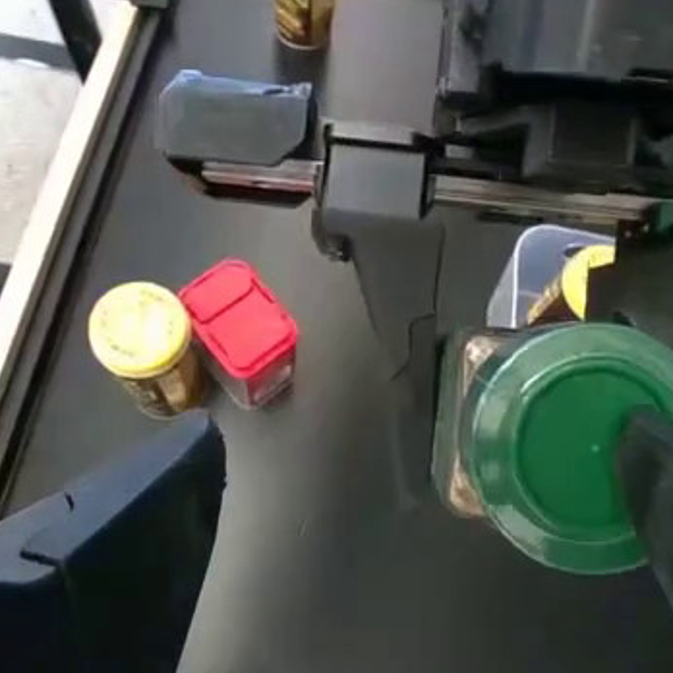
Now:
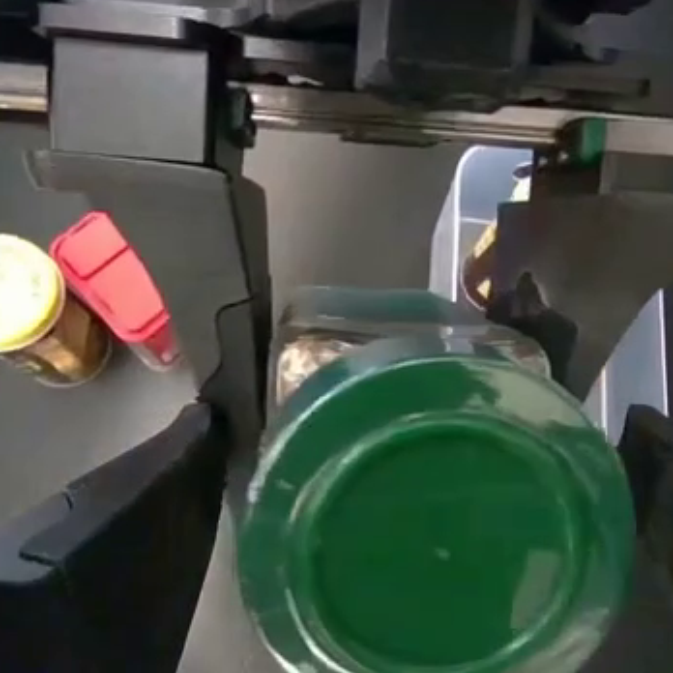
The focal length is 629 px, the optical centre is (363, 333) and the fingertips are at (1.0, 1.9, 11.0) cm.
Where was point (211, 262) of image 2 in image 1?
[415, 288]
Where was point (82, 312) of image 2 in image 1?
[193, 353]
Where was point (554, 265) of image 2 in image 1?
[637, 302]
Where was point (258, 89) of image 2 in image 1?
[441, 179]
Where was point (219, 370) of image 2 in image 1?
[409, 361]
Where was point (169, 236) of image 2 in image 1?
[392, 269]
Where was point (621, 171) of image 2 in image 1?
out of view
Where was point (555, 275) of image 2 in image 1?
[640, 308]
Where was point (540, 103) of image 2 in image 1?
[630, 191]
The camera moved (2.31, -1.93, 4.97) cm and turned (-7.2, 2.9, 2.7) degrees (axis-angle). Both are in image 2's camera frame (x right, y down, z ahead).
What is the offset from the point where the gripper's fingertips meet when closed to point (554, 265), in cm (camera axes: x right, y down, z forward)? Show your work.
Match in image 1: (637, 302)
Lens distortion: small
Corrected for the turn = (637, 302) rotated by (7.2, -2.9, -2.7) degrees = (600, 211)
Parallax in y = 211 - 265 = -54 px
Pixels from centre = 211 - 333 = -122 px
Depth = (focal length * move down - pixels from centre * move ahead) / parallax = (629 * (-1.93) - (-122) * 4.97) / (-54) = (-1213.97 - (-606.34)) / (-54) = -607.63 / (-54) = 11.3 cm
Right of the camera = (x - centre x) * depth / focal length = (554 - 363) * 11.3 / 629 = 3.4 cm
Down from the camera = (y - centre y) * depth / focal length = (265 - 333) * 11.3 / 629 = -1.2 cm
From the fingertips = (right, down, depth) - fingertips = (3.4, -1.2, 11.3) - (1.0, 1.9, 11.0) = (2.4, -3.1, 0.3) cm
Would the fingertips close on that exact spot? no
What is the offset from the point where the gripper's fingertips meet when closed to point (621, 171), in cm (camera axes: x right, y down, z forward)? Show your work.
Match in image 1: out of view, so can't triangulate
Depth ~ 9.9 cm
Right of the camera = (x - centre x) * depth / focal length = (621 - 363) * 9.9 / 629 = 4.1 cm
Down from the camera = (y - centre y) * depth / focal length = (171 - 333) * 9.9 / 629 = -2.5 cm
From the fingertips = (right, down, depth) - fingertips = (4.1, -2.5, 9.9) - (1.0, 1.9, 11.0) = (3.1, -4.4, -1.1) cm
Would the fingertips close on that exact spot? no
